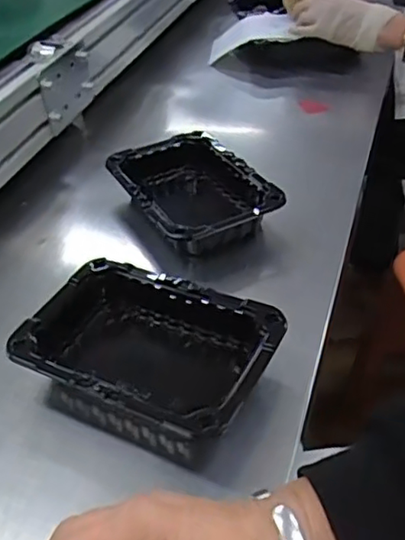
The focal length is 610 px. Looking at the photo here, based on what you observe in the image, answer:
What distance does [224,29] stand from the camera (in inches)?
40.26

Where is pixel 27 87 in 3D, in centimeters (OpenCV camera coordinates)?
(-19.1, -19.9, 66.0)

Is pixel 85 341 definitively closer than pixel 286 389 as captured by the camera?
No

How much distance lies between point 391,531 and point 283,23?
0.815 meters

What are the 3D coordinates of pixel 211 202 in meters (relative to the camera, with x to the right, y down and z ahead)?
(0.010, -0.074, 0.669)

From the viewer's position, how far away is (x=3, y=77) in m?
0.679

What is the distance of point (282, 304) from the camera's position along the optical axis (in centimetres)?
55.3

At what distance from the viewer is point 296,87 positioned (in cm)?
88.2

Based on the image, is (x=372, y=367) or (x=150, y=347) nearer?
(x=150, y=347)

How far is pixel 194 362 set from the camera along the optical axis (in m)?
0.498

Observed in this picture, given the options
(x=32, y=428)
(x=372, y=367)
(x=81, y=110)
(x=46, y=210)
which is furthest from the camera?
(x=372, y=367)

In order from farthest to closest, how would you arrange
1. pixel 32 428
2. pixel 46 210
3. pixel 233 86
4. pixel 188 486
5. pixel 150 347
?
pixel 233 86 > pixel 46 210 > pixel 150 347 > pixel 32 428 > pixel 188 486

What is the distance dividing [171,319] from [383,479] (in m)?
0.244

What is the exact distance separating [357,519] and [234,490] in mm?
113

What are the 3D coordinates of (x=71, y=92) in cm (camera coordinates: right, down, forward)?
(-15.9, -21.5, 73.1)

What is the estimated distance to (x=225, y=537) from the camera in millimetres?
280

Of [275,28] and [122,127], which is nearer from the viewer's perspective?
[122,127]

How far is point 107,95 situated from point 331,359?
652mm

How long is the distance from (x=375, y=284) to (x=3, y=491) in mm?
828

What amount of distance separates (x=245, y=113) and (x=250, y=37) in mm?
149

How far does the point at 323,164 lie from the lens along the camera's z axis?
86.3 cm

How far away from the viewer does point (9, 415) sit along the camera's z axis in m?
0.471

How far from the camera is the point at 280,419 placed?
1.473 ft
